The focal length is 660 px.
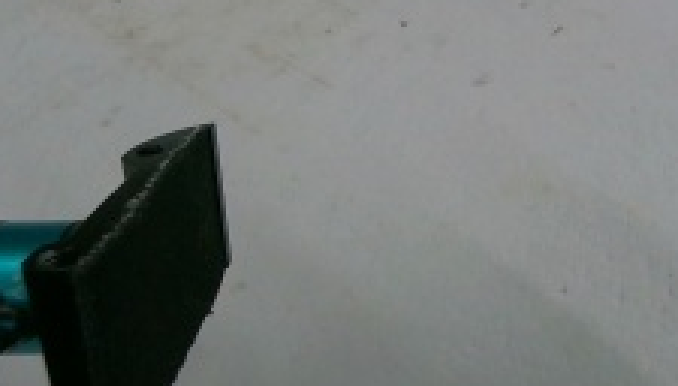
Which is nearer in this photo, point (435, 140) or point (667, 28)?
point (435, 140)

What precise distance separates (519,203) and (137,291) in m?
0.090

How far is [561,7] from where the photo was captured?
184 millimetres

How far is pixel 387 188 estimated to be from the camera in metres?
0.146

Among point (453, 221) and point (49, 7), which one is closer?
point (453, 221)

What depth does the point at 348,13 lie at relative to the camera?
18.8 cm

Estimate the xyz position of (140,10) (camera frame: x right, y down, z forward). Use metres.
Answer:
(-0.058, -0.054, 0.194)

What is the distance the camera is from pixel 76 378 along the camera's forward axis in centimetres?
6.9

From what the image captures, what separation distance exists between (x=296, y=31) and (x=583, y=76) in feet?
0.262

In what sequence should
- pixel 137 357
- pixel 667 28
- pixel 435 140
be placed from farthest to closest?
pixel 667 28 > pixel 435 140 > pixel 137 357

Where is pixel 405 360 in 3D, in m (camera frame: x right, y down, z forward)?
(0.012, 0.030, 0.122)

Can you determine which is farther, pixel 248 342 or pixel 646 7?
pixel 646 7

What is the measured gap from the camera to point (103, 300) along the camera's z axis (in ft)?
0.228

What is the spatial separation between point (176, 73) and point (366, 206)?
0.067 meters

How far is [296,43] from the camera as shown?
0.180m

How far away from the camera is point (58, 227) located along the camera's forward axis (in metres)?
0.080

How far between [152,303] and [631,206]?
0.104m

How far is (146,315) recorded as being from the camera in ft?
0.255

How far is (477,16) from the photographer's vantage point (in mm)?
183

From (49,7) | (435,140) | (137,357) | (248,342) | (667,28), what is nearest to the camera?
(137,357)

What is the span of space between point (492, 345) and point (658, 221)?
0.047 m

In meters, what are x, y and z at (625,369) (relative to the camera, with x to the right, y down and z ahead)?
(0.052, 0.032, 0.116)

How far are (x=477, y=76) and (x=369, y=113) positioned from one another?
1.23 inches
